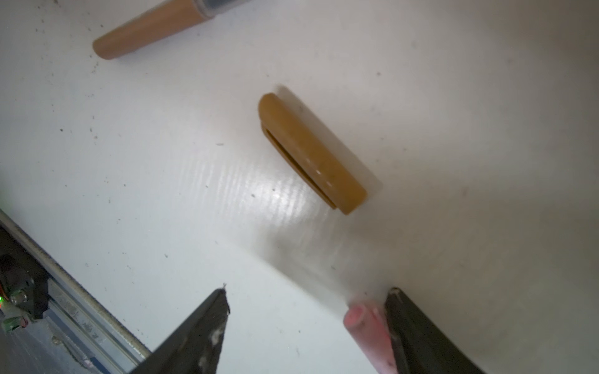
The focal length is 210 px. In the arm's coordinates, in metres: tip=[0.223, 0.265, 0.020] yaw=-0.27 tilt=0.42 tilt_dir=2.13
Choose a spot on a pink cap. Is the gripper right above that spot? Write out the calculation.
Pink cap: pixel (364, 326)
Spot straight below the gripper: (315, 281)
Gap right in the picture ≈ 0.026 m
Gap up in the picture ≈ -0.011 m
Picture right, in the arm's axes = (cos(yaw), sin(yaw)) = (cos(-0.27), sin(-0.27)) = (0.964, -0.267)
Picture up, in the arm's axes = (-sin(yaw), cos(yaw)) = (0.267, 0.964)
Move = gap right · picture right + gap up · picture up = 0.026 · (0.964, -0.267) + (-0.011) · (0.267, 0.964) = (0.022, -0.018) m
New position = tip + move = (0.223, 0.265) + (0.022, -0.018) = (0.245, 0.247) m
Distance to move = √(0.022² + (-0.018)²) = 0.028 m
Lined up (within 0.02 m)? 0.028 ≥ 0.02, so no
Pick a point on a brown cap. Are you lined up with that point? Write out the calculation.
Brown cap: pixel (311, 152)
Spot straight below the gripper: (315, 281)
Gap right in the picture ≈ 0.000 m
Gap up in the picture ≈ 0.062 m
Picture right, in the arm's axes = (cos(yaw), sin(yaw)) = (cos(-0.27), sin(-0.27)) = (0.964, -0.267)
Picture up, in the arm's axes = (-sin(yaw), cos(yaw)) = (0.267, 0.964)
Move = gap right · picture right + gap up · picture up = 0.000 · (0.964, -0.267) + 0.062 · (0.267, 0.964) = (0.017, 0.060) m
New position = tip + move = (0.223, 0.265) + (0.017, 0.060) = (0.240, 0.325) m
Distance to move = √(0.017² + 0.060²) = 0.062 m
Lined up (within 0.02 m)? 0.062 ≥ 0.02, so no
